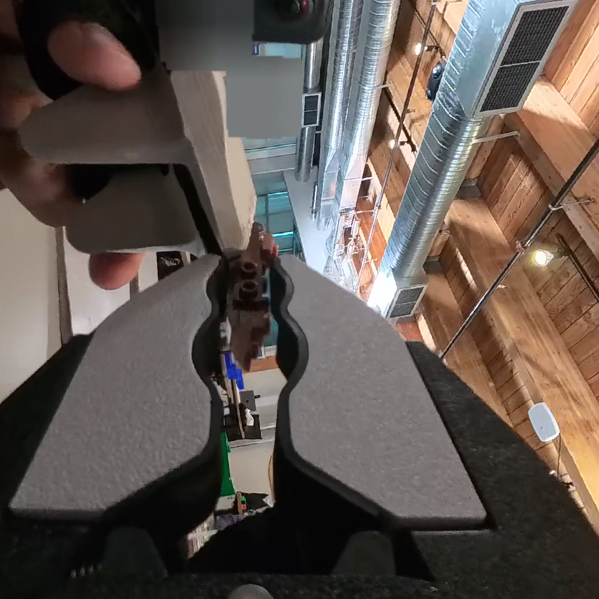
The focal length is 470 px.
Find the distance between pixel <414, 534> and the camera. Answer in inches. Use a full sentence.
Pixel <414, 534> lies at roughly 2.6 in from the camera.

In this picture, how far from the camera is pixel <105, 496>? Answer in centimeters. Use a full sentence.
Looking through the camera, pixel <105, 496> is about 6.3 cm away.

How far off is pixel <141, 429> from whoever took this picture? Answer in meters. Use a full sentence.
Pixel <141, 429> appears at a camera distance of 0.073 m.

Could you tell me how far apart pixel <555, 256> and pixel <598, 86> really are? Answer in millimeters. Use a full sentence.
The vector from pixel <555, 256> to pixel <598, 86> has a length of 1112 mm.

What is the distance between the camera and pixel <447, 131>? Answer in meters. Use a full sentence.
Pixel <447, 131> is at a depth of 3.310 m.

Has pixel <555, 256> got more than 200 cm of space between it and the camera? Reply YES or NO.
YES

